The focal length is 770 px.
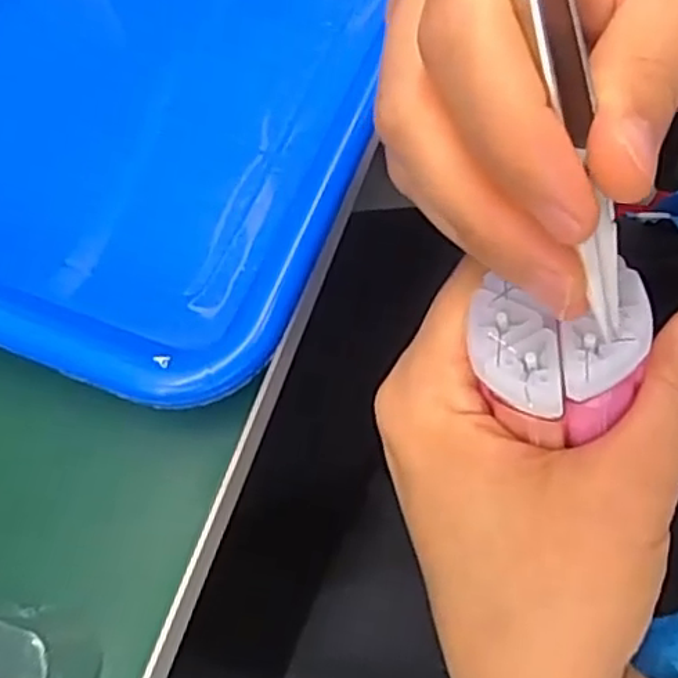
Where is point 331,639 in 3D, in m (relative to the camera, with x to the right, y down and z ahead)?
(0.001, 0.140, 0.395)

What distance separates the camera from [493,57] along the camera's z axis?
120 millimetres

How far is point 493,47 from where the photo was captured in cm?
12.0

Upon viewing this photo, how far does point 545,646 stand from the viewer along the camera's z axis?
0.545 feet

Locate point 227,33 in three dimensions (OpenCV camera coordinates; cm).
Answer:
(-4.0, -11.7, 28.6)

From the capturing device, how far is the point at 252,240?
0.846 ft

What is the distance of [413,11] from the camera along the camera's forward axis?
0.467 feet

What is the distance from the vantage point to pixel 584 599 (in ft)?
0.536

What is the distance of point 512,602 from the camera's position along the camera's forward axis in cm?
16.6

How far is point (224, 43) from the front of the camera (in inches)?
11.23

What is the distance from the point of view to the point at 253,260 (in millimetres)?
255

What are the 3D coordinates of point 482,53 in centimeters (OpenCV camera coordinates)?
(2.4, -4.8, 12.0)
